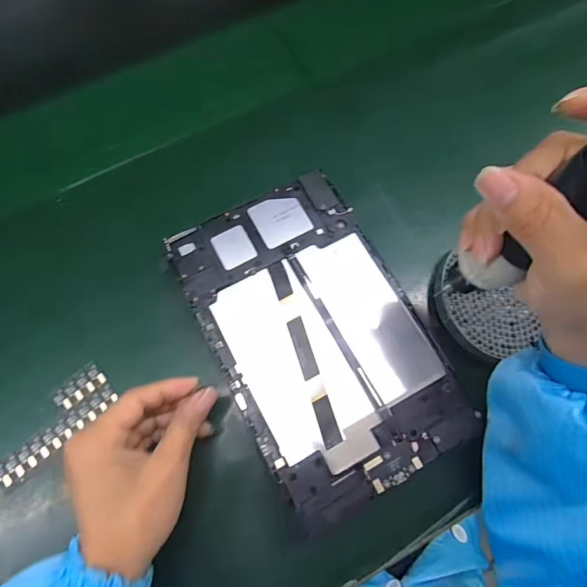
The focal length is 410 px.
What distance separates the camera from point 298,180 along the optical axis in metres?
0.349

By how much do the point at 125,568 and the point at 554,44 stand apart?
542mm

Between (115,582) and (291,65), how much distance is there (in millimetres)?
467

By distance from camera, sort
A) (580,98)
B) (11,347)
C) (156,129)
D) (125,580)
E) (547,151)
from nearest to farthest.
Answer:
(580,98) < (547,151) < (125,580) < (11,347) < (156,129)

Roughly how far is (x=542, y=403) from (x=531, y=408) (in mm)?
12

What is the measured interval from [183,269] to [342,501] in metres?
0.205

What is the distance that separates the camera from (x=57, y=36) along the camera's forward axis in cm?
60.8

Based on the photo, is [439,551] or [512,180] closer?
[512,180]

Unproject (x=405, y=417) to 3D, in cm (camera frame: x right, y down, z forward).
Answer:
(8.0, 8.9, 29.4)

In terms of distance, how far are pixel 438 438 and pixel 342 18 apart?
437mm

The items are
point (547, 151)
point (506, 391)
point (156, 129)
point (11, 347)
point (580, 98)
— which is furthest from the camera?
point (156, 129)

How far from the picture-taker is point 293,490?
277 millimetres

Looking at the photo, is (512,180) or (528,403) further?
(528,403)

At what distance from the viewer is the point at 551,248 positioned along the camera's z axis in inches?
6.76

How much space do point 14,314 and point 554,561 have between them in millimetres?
456

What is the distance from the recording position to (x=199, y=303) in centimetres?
31.5

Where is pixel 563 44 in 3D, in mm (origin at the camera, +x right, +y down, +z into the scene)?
(257, -237, 391)

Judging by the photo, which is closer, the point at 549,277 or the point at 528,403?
the point at 549,277

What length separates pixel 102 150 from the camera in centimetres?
39.4

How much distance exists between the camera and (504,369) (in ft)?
0.878

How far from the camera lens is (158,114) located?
1.341ft

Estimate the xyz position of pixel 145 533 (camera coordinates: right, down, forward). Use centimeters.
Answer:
(-8.3, 13.4, 22.9)

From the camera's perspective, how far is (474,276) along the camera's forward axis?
23.0cm
